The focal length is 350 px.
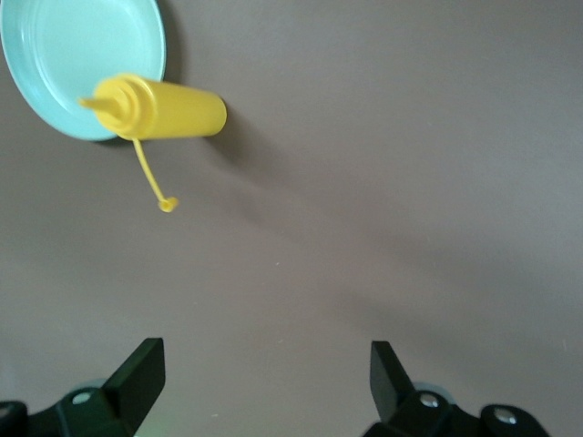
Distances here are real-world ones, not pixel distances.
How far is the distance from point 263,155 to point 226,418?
0.376 m

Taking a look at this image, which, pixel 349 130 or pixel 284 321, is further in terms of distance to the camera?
pixel 284 321

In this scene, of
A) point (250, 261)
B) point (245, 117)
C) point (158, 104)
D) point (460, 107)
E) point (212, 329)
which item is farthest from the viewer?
point (212, 329)

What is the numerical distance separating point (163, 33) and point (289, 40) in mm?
127

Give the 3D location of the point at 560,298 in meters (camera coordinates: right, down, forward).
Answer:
(0.275, 0.081, 0.359)

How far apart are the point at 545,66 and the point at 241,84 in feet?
0.938

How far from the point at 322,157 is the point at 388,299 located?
6.97 inches

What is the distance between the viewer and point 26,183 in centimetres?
46.6

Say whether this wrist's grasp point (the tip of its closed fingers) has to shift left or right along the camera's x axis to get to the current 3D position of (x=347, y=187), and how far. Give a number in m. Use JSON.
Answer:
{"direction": "right", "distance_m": 0.068}

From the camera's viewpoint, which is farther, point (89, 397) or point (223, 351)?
point (223, 351)

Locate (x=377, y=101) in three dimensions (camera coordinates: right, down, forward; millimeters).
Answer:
(83, -117, 347)

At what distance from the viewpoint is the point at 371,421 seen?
44.6cm

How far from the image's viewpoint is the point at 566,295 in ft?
1.171

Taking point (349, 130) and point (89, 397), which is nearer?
point (89, 397)

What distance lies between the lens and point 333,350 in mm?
431

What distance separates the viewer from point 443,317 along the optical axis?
39.1cm

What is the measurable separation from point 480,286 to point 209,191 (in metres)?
0.317

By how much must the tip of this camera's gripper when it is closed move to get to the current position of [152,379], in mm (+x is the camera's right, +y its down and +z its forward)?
(-45, 3, -26)

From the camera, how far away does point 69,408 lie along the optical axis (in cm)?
10.0

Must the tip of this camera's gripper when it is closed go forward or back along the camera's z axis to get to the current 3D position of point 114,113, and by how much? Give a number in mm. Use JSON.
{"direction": "forward", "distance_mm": 81}

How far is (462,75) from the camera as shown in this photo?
327 millimetres

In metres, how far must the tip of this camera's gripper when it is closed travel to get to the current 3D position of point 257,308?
0.282

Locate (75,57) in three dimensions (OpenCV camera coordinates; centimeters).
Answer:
(-24.9, -18.5, 39.7)

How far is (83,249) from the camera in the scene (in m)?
0.474

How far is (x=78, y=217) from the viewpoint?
46.2 centimetres

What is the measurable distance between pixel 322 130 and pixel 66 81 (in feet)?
1.002

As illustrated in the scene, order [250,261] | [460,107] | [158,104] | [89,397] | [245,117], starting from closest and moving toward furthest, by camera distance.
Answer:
[89,397] → [158,104] → [460,107] → [245,117] → [250,261]
